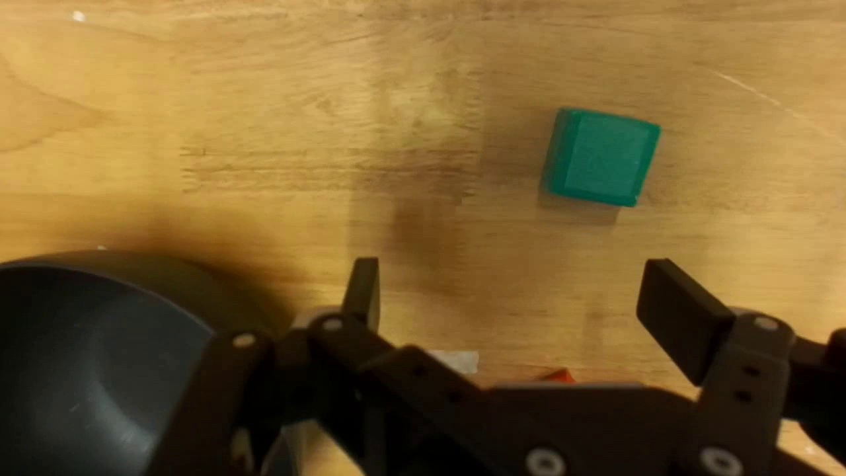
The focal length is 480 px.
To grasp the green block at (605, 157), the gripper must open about 40 millimeters.
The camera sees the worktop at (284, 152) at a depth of 227 millimeters.
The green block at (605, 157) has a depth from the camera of 191 millimeters.
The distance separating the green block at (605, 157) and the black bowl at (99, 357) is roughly 274 millimeters.
